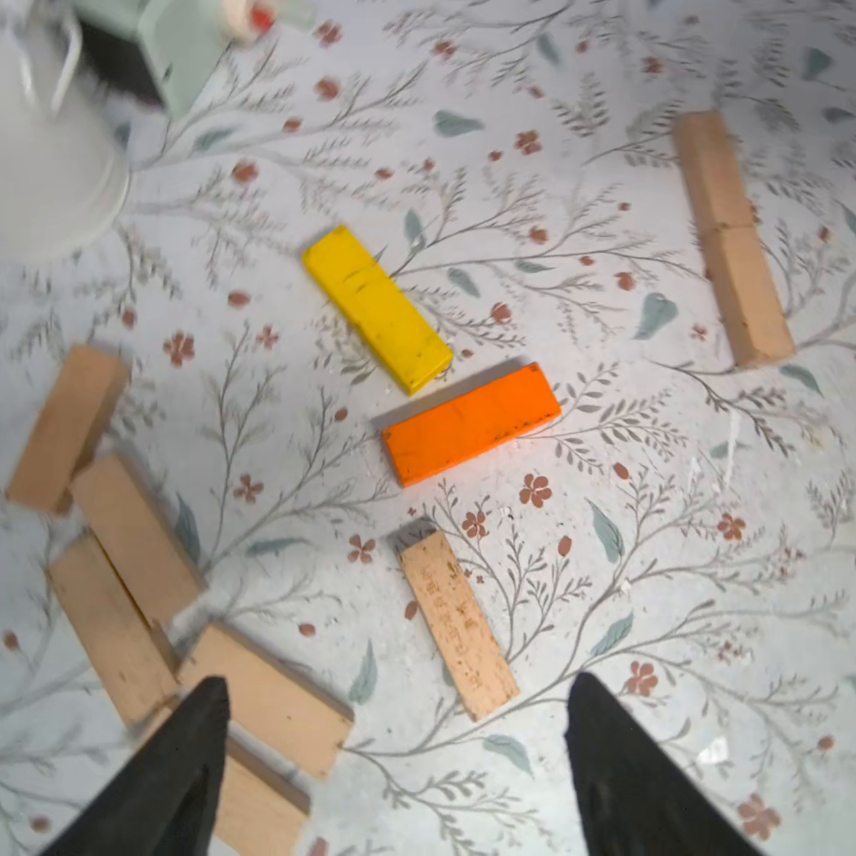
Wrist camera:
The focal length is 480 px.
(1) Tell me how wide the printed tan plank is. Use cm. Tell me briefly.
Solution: roughly 2.5 centimetres
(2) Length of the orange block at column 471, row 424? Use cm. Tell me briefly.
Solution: Probably 8.7 centimetres.
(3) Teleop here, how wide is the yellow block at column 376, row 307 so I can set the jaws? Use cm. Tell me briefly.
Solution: Maybe 3.1 centimetres.
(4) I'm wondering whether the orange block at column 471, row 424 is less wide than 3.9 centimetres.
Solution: Yes
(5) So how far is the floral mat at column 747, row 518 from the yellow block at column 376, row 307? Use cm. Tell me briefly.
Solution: Just about 21.7 centimetres.
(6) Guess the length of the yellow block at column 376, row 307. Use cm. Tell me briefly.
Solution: Around 9.2 centimetres, longest side.
